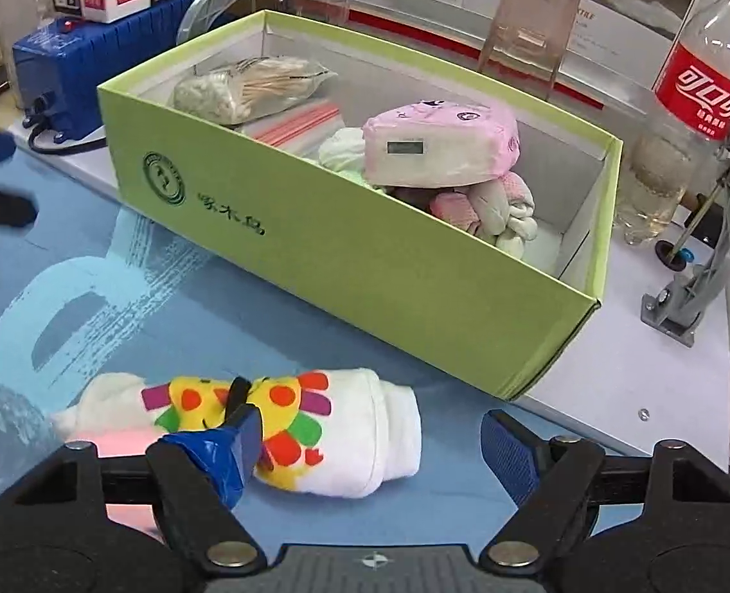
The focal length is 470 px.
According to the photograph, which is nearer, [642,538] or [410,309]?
[642,538]

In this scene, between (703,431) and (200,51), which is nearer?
(703,431)

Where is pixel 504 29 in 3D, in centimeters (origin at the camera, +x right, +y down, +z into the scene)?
(9.7, -18.9, 29.1)

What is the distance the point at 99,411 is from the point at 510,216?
226mm

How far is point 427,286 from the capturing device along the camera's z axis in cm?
20.7

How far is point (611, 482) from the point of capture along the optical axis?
79mm

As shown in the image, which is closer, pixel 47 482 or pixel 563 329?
pixel 47 482

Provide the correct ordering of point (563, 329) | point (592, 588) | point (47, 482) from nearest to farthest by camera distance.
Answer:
point (592, 588)
point (47, 482)
point (563, 329)

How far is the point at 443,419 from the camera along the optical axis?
24.4 centimetres

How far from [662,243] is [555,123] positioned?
0.516ft

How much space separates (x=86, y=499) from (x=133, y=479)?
0.049 ft

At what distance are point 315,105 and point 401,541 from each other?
28.8 cm

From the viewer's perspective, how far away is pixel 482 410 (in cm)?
24.8

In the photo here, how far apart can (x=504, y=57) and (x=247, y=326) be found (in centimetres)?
25.1

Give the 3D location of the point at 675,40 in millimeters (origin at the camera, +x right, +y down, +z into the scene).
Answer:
(273, -228, 314)

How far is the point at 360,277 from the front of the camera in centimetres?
22.6

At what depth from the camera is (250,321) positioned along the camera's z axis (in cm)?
26.7

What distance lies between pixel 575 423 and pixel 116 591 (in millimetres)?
248

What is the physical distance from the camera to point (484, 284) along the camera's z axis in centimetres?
18.9

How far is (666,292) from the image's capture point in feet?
0.920

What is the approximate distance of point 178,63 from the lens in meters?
0.269

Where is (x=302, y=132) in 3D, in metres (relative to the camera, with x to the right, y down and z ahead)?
(-0.043, -0.114, 0.317)

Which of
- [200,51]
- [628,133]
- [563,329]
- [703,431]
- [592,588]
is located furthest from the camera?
[628,133]
